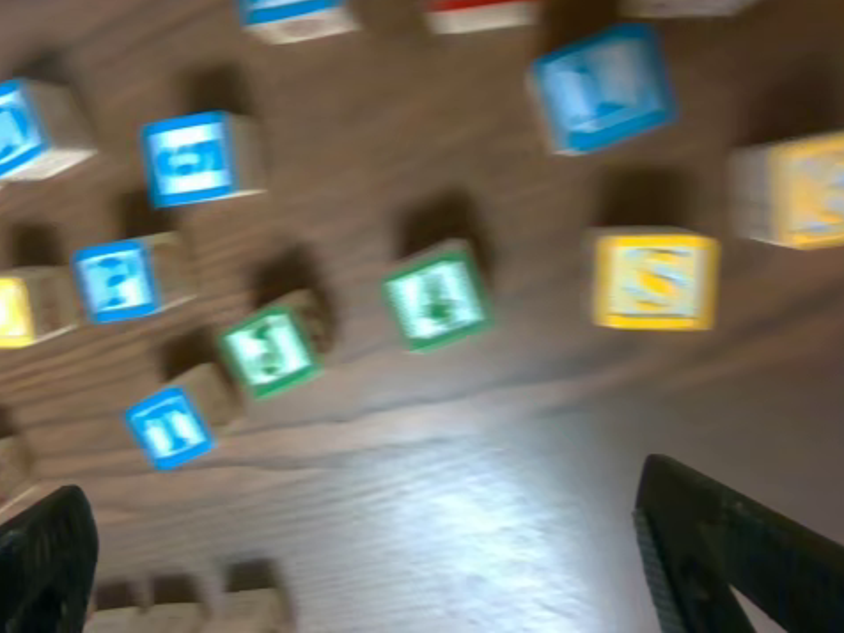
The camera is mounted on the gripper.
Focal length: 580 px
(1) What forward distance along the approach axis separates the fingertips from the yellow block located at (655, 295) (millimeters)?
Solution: 97 millimeters
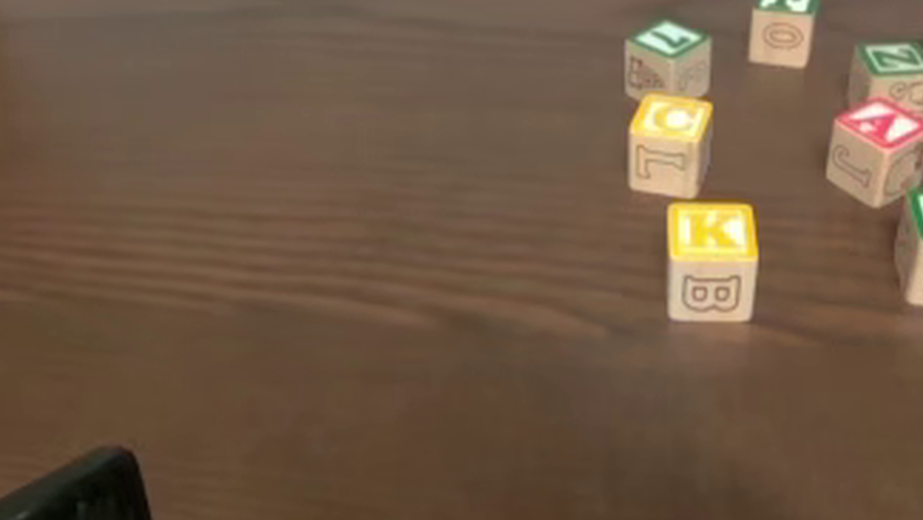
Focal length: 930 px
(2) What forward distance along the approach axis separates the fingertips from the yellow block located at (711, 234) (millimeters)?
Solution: 209 millimeters
